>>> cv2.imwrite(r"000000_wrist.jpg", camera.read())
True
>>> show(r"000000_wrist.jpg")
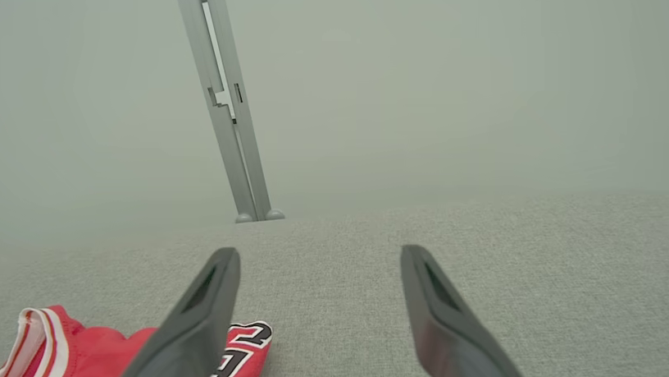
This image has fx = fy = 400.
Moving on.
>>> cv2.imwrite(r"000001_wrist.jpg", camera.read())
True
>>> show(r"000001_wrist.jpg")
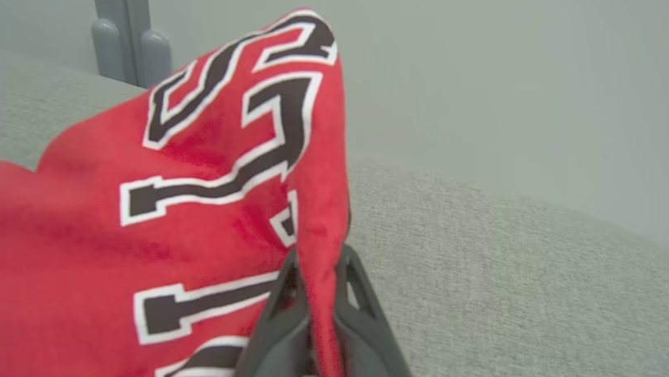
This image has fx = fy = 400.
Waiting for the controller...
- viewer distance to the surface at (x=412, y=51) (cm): 52.9
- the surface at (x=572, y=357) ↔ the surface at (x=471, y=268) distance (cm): 6.1
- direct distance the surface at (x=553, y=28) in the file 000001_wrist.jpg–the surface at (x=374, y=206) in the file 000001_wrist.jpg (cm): 39.7
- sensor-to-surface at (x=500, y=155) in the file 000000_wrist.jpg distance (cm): 79.9
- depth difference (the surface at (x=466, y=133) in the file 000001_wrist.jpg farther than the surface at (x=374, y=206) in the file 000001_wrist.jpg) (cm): 36.6
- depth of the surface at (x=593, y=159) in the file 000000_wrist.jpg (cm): 79.8
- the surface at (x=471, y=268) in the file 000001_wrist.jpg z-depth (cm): 21.8
